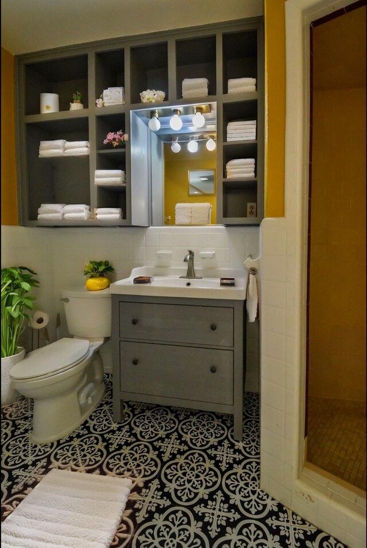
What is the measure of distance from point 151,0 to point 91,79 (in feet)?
2.10

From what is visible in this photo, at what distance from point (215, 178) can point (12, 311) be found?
164cm

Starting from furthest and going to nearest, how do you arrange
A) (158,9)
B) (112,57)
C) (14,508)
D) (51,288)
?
(51,288) → (112,57) → (158,9) → (14,508)

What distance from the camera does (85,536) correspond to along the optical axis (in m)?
1.31

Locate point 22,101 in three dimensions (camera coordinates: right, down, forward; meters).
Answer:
(-1.17, -1.25, 2.27)

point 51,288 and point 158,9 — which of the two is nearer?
point 158,9

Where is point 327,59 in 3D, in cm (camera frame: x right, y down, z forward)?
(60, -89, 130)

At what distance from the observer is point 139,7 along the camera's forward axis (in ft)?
5.90

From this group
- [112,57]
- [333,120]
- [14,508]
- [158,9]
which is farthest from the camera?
[112,57]

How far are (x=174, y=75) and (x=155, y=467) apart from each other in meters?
2.33

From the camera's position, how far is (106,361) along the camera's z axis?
2.70 metres

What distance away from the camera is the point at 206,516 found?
1406mm

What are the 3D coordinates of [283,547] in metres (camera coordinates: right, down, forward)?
(0.40, 1.10, 1.27)

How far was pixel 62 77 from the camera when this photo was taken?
2.44 meters

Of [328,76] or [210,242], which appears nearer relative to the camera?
[328,76]

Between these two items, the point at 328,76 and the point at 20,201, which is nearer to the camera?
the point at 328,76

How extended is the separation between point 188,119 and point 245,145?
53 cm

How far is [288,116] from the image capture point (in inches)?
52.3

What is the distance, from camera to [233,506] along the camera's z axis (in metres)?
1.45

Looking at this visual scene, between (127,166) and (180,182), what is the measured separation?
42cm

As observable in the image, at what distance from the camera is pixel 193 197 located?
233cm

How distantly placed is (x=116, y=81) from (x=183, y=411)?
250 centimetres

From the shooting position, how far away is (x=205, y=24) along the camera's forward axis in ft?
6.37
